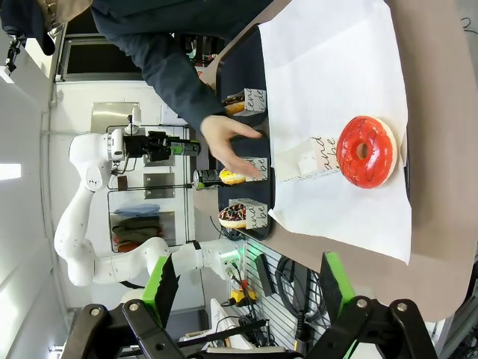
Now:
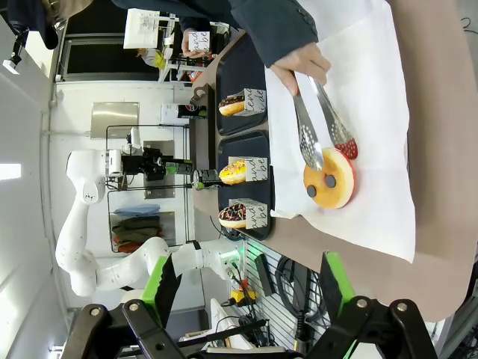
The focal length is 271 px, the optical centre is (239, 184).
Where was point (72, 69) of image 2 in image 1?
[72, 70]
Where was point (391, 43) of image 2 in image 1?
[391, 44]
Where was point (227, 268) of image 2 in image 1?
[227, 268]
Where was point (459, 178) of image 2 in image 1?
[459, 179]
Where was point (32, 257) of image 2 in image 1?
[32, 257]
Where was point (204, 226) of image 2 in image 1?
[204, 226]
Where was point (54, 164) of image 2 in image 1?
[54, 164]
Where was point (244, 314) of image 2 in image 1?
[244, 314]
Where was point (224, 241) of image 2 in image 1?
[224, 241]
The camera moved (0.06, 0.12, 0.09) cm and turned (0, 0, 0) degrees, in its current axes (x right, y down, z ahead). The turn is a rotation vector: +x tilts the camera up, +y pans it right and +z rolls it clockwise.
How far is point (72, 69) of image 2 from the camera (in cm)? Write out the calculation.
Same point in image 1: (72, 70)
Lens distortion: too large to triangulate
Depth ≈ 343.5 cm
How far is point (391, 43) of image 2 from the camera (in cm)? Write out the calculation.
Same point in image 1: (391, 44)
Lens distortion: too large to triangulate
Depth ≈ 26.3 cm
